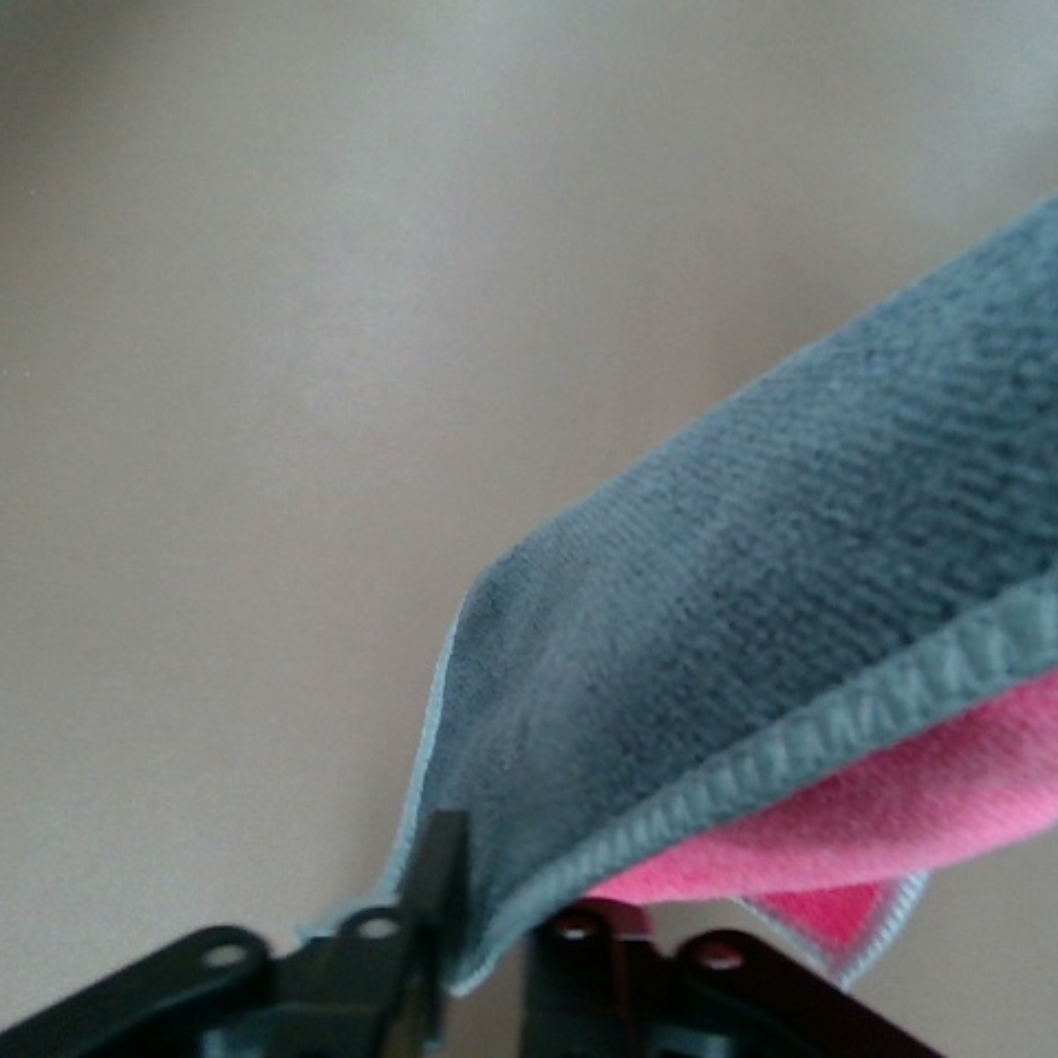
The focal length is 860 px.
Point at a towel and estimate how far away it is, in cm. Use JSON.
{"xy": [922, 596], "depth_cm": 10.0}
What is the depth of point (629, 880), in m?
0.163
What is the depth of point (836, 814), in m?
0.146
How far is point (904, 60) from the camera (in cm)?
73.1
